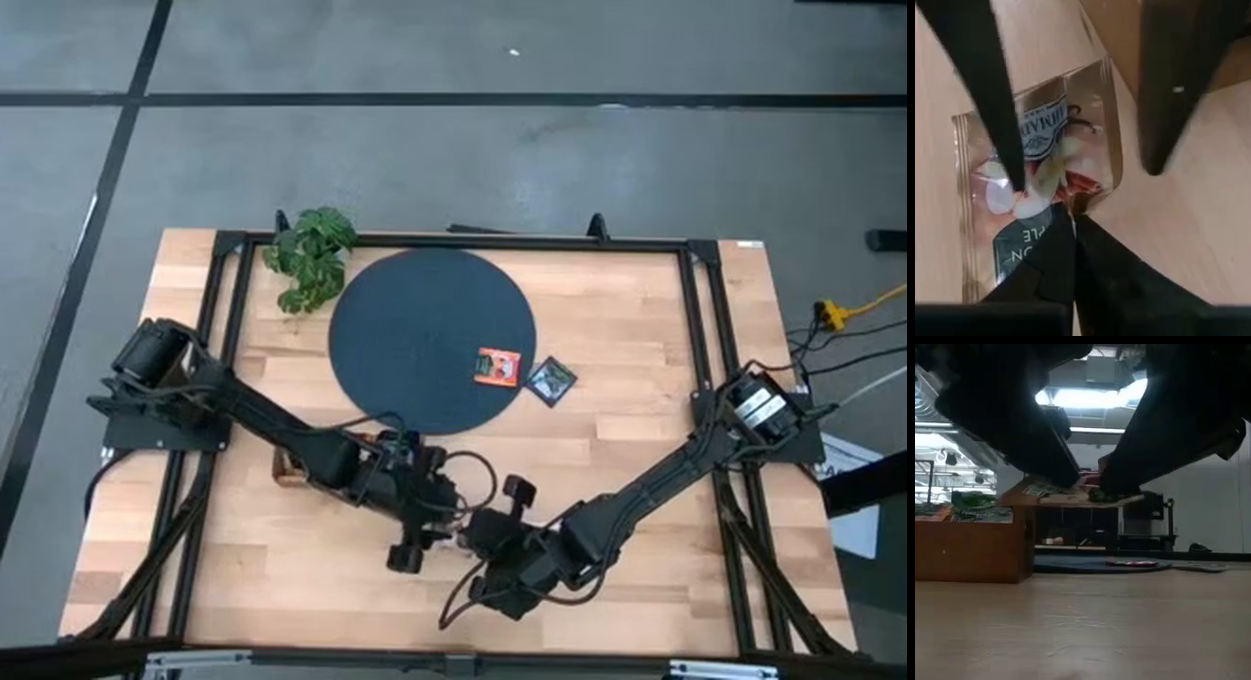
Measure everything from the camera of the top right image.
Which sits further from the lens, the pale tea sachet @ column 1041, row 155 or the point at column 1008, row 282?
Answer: the pale tea sachet @ column 1041, row 155
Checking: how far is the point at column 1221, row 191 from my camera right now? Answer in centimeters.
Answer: about 19.4 centimeters
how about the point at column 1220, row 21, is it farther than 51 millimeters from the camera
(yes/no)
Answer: yes
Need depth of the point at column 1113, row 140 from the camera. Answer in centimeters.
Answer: about 11.6 centimeters
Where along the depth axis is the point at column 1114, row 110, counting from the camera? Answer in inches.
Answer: about 4.8 inches
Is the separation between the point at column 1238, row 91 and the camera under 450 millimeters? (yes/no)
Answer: yes
